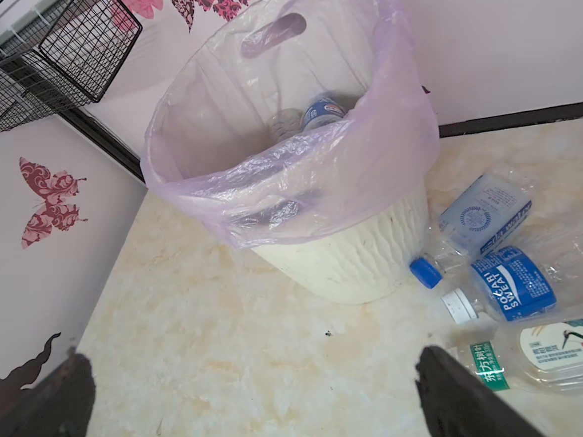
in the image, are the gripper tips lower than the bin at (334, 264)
Yes.

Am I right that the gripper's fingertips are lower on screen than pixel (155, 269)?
Yes.

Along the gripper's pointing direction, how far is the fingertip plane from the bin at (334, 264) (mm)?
About 207 millimetres.

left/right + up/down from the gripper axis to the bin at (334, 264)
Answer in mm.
You'd move 85 millimetres to the right and 144 millimetres down.

